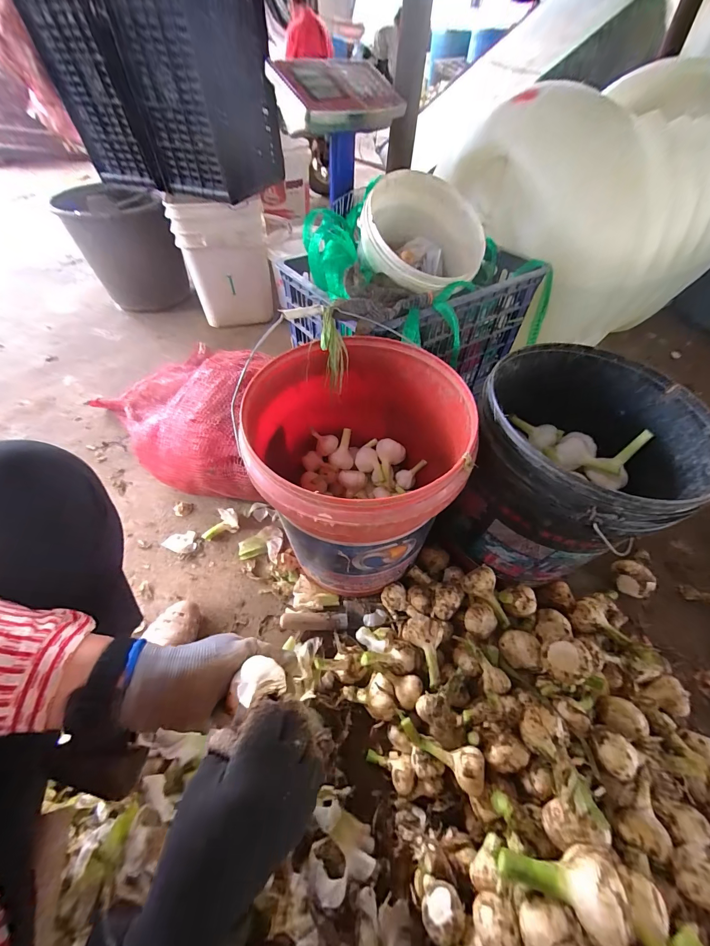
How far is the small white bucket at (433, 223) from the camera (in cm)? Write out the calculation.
Edge pixels: (359, 238), (485, 238)
Actual size ≈ 23.9 cm
Size in the image = 485 - 359 = 126 px
Focal length ≈ 340 px
Distance from the camera = focal length × actual size / size in the image = 340 × 23.9 / 126 = 64.5 cm
